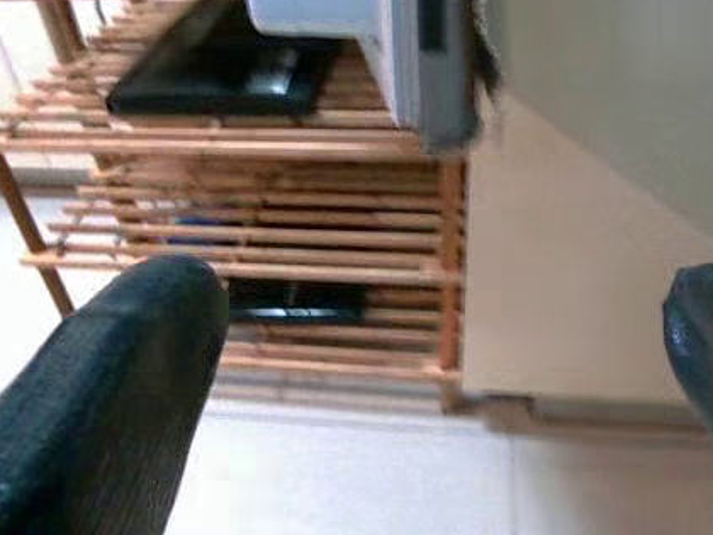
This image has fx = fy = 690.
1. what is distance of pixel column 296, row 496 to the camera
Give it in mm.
936 millimeters
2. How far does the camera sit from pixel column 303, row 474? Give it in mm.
959 millimeters
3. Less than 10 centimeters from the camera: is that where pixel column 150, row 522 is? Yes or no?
Yes
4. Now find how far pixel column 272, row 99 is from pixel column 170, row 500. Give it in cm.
74.7 centimeters
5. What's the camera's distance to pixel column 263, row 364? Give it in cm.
103.2 centimeters
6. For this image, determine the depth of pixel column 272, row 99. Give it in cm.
79.3 centimeters
